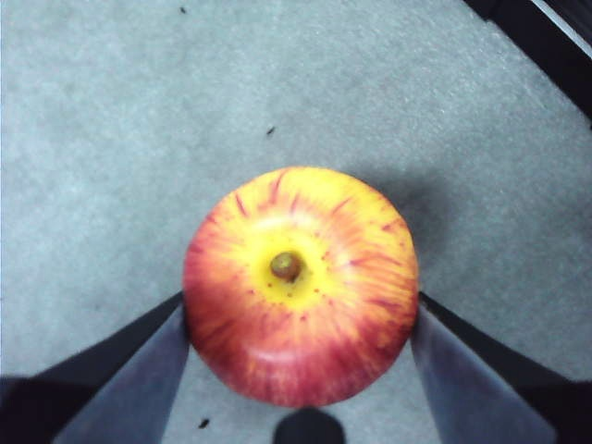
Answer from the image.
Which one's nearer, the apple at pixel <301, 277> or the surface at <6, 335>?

The apple at pixel <301, 277>

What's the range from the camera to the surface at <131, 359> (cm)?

8.8 centimetres

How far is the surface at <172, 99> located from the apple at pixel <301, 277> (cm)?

11.9 centimetres

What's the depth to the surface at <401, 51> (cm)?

18.2 centimetres

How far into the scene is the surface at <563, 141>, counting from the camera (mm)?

171 millimetres

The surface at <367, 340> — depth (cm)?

10.2 centimetres

